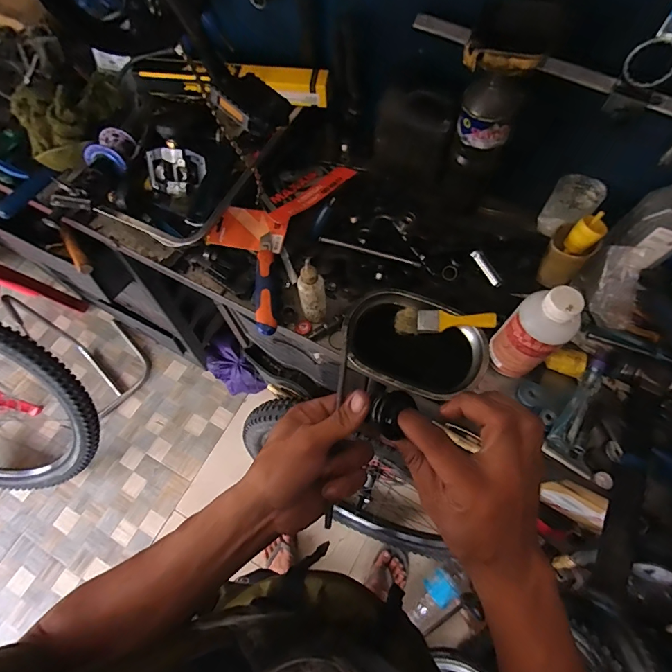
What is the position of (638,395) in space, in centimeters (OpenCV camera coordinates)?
(43.9, 8.7, 58.9)

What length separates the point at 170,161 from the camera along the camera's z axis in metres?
0.68

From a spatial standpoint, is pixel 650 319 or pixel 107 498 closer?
pixel 650 319

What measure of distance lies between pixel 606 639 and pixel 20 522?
172.9cm

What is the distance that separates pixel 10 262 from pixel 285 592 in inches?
77.18

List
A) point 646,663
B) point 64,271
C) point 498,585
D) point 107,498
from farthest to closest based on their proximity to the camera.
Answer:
point 107,498
point 64,271
point 646,663
point 498,585

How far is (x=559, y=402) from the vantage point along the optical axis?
594mm

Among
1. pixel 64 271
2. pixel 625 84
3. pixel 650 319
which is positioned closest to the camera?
pixel 625 84

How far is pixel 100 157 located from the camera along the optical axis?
66.5 centimetres

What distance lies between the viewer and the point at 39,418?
1.45 m

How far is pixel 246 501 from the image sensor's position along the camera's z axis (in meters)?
0.32

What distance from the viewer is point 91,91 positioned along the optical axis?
74.7 centimetres

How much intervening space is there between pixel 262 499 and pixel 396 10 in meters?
0.64

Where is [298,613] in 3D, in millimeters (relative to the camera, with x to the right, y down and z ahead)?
(-37, 278, 408)

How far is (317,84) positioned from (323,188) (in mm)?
166

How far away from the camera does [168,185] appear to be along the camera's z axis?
698 mm

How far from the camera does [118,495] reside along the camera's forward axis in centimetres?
139.8

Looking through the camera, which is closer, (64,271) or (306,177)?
(306,177)

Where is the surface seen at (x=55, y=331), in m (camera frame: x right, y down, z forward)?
(-1.149, -0.018, 1.667)

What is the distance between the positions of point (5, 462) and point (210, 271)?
52.56 inches

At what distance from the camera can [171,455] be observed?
1449mm

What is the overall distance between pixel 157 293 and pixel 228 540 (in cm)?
92.7

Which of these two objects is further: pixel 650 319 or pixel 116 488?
pixel 116 488
